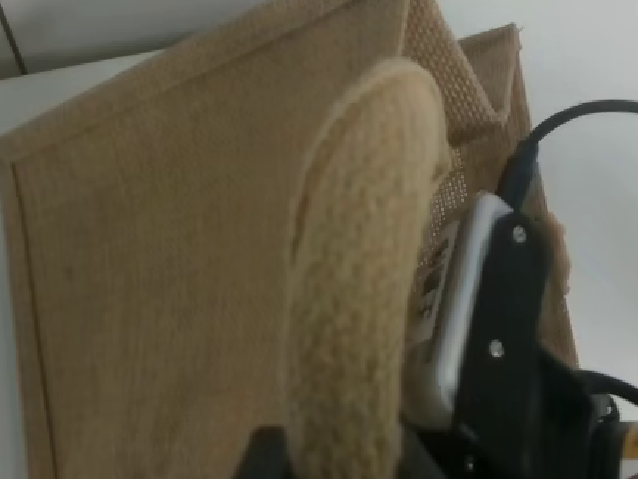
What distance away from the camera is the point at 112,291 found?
15.54 inches

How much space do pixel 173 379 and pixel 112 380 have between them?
0.037 m

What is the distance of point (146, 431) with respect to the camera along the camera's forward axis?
368 mm

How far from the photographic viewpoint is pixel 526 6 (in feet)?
1.777

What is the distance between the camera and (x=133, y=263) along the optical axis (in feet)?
1.277

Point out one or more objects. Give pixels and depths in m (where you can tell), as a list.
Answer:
- handle (357, 283)
- bag (153, 298): 0.379 m

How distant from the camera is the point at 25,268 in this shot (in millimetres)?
424

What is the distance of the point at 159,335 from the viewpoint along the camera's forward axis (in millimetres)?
374

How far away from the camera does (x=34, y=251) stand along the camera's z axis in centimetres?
42.3

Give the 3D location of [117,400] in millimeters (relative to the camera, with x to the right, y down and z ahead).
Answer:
(-87, 69, 383)

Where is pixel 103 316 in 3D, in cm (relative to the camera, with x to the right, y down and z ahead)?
(-9.6, 3.4, 39.6)

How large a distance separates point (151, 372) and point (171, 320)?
24 mm

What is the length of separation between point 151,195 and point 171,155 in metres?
0.020

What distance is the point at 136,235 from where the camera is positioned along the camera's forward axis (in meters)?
0.390
